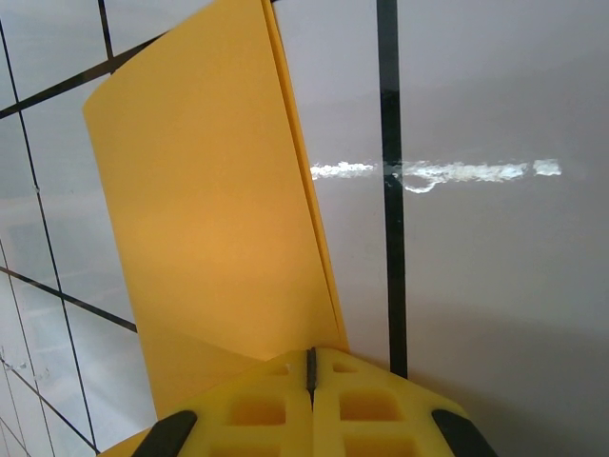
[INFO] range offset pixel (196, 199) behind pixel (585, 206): 0.055 m
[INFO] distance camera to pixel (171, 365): 0.141 m
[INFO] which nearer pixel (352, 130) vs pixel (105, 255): pixel (352, 130)
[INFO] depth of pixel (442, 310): 0.072 m
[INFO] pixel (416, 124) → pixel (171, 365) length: 0.123 m
